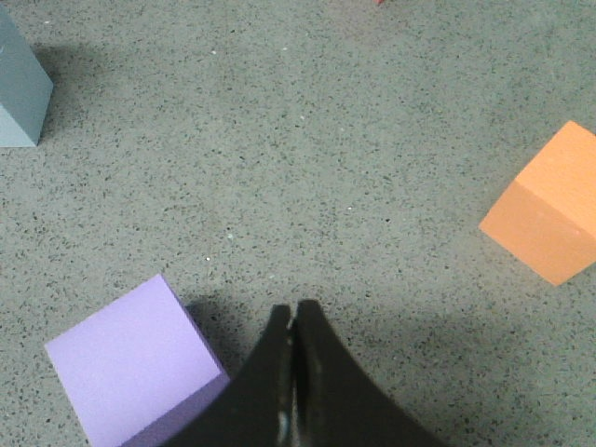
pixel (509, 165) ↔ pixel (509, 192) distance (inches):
3.1
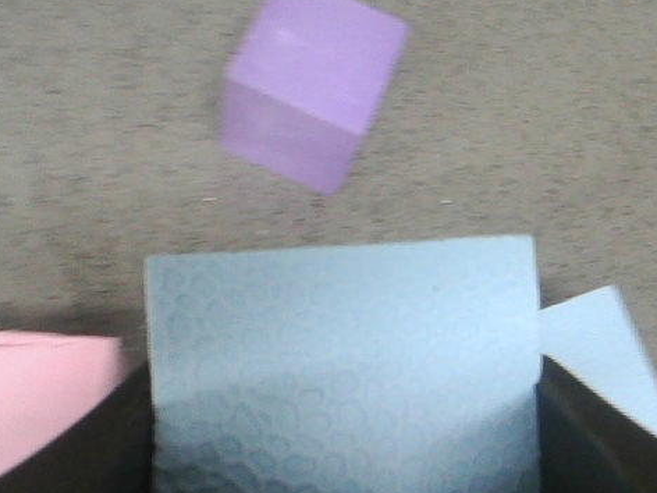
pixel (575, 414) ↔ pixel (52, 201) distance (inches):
10.1
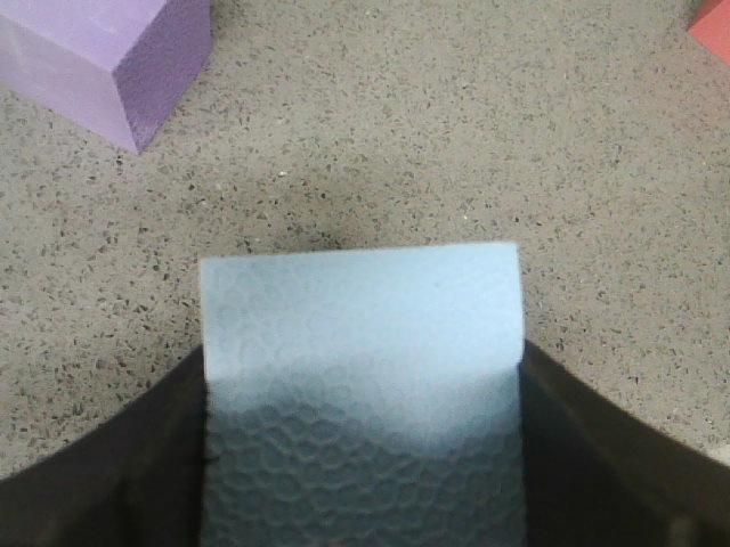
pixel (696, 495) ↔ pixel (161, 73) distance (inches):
8.2
